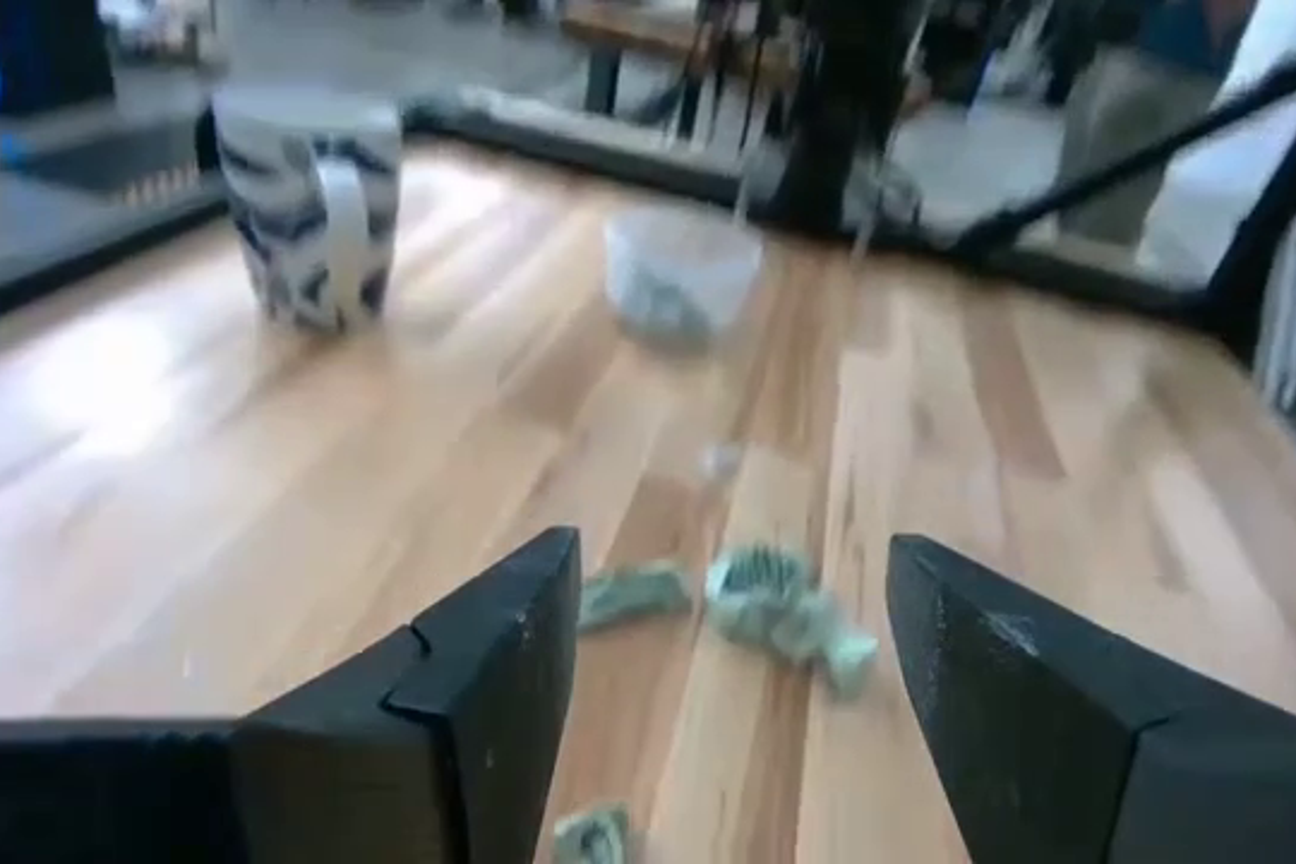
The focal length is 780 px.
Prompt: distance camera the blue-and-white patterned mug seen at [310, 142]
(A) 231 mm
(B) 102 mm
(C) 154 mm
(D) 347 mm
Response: D

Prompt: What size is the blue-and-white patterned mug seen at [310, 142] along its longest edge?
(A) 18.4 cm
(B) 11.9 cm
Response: B

